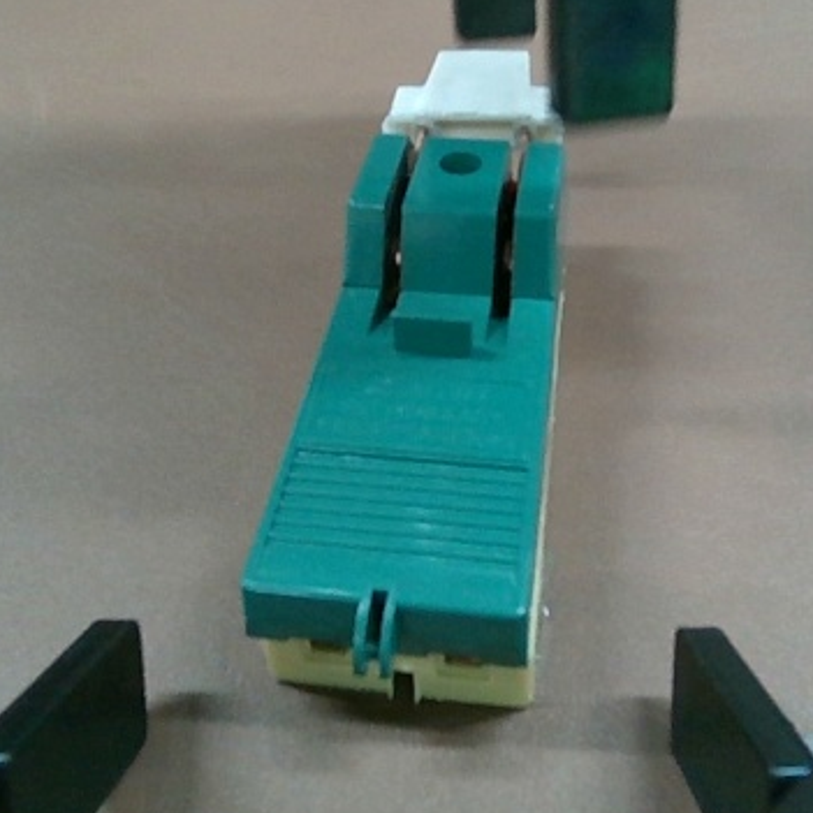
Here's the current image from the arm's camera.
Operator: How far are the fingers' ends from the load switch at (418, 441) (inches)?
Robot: Around 1.8 inches.
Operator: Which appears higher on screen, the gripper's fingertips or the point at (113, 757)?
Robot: The gripper's fingertips.
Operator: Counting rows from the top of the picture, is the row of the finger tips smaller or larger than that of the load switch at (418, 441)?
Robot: Larger.
